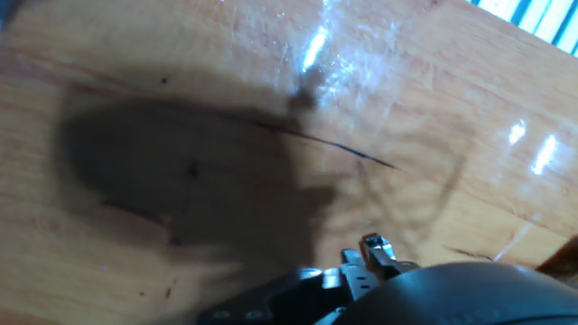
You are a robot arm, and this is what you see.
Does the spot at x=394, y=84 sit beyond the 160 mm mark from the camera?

Yes

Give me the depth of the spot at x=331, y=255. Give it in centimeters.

42.0 cm

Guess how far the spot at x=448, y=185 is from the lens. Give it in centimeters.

41.3 cm

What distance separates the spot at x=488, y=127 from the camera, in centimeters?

40.3 cm

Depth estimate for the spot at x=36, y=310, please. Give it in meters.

0.403 m

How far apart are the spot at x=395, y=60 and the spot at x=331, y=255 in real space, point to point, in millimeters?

202 mm

